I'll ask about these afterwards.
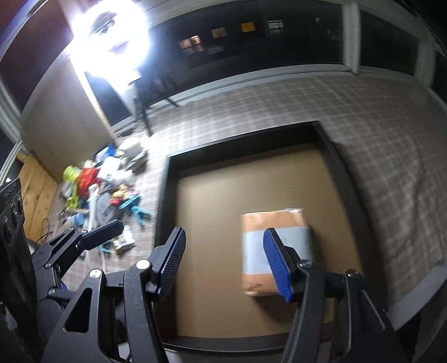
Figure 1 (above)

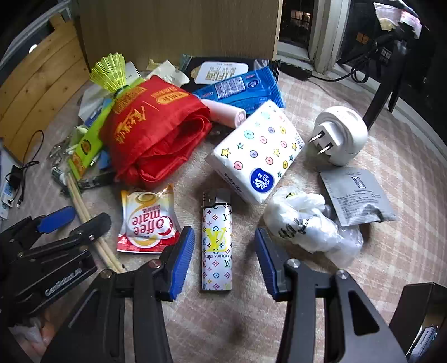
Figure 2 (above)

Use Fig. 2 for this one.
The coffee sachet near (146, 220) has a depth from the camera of 0.133 m.
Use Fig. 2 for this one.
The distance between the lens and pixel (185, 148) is 0.139 m.
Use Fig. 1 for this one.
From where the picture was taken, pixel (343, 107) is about 0.347 m away.
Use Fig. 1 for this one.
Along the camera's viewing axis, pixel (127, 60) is 0.319 m out.
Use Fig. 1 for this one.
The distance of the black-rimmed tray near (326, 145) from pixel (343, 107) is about 0.223 m.
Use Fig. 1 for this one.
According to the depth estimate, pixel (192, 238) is 0.279 m from the camera.
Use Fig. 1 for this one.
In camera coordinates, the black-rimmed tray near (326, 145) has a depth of 0.254 m.
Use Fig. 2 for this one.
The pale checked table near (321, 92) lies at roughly 0.201 m from the camera.
